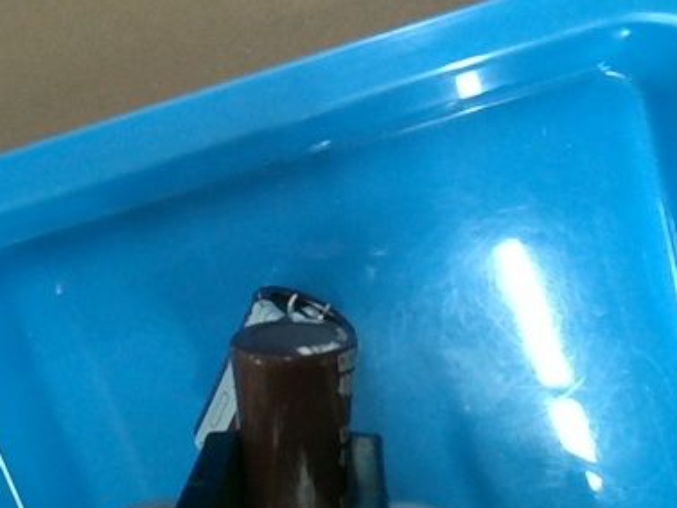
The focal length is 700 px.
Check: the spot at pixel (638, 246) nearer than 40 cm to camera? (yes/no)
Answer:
Yes
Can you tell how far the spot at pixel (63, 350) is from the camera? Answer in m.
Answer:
The spot at pixel (63, 350) lies at roughly 0.210 m from the camera.
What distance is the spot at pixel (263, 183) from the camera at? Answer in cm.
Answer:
From the viewpoint of this photo, the spot at pixel (263, 183) is 19.5 cm away.
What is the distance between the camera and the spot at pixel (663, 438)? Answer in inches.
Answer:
Looking through the camera, the spot at pixel (663, 438) is about 8.2 in away.
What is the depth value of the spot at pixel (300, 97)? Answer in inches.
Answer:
The depth of the spot at pixel (300, 97) is 6.3 in.
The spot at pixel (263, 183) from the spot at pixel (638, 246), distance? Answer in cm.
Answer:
The vector from the spot at pixel (263, 183) to the spot at pixel (638, 246) has a length of 10.7 cm.
